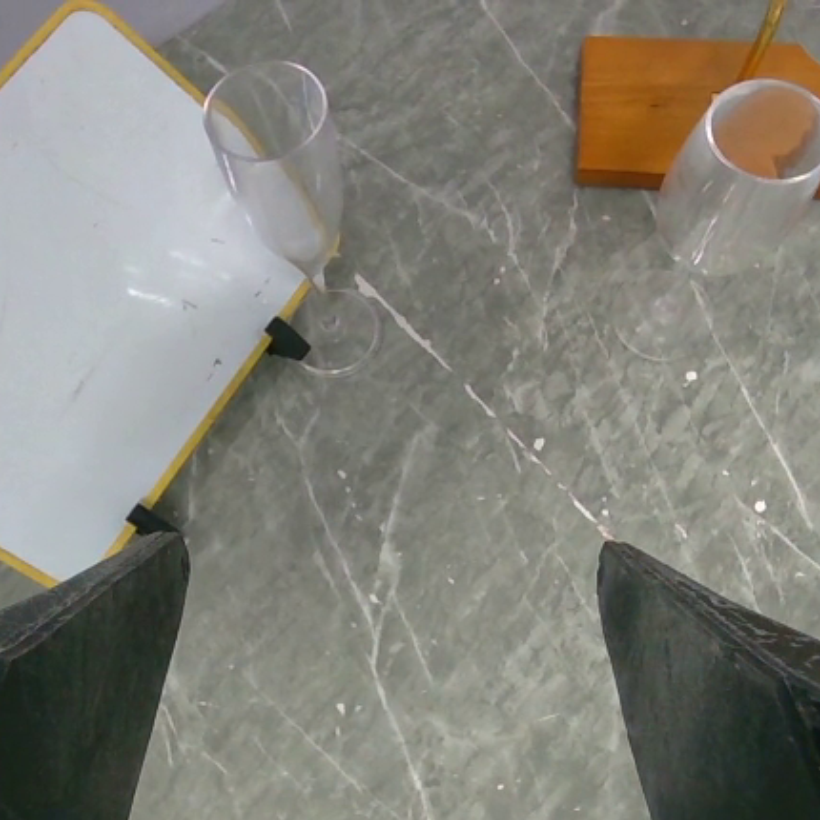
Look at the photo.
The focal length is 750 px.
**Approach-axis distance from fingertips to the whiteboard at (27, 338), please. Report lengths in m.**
0.245

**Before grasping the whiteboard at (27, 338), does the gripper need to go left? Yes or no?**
Yes.

